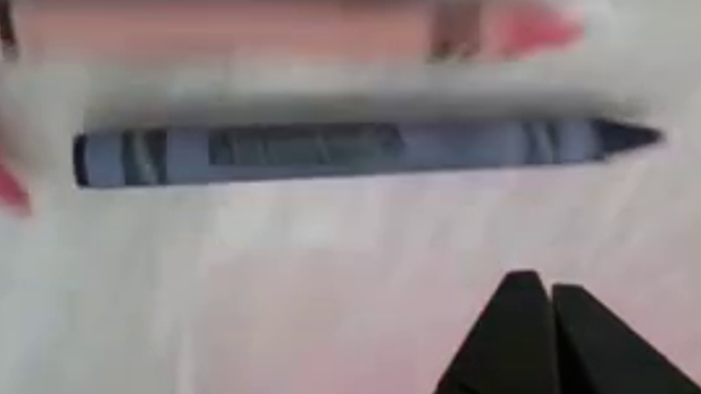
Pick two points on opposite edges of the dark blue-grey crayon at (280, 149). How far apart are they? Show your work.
Physical size ≈ 8.3 cm
Edges: (71, 159), (659, 131)
Size in the image = √((659 − 71)² + (159 − 131)²) = 589 px
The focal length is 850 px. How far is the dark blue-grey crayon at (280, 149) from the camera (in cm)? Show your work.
Distance = focal length × physical size / size in the image = 850 × 8.3 / 589 = 12.0 cm
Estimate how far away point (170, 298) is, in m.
0.12
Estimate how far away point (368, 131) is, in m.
0.12
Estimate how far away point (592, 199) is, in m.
0.13
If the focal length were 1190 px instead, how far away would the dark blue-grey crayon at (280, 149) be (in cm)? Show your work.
Distance = focal length × physical size / size in the image = 1190 × 8.3 / 589 = 16.8 cm
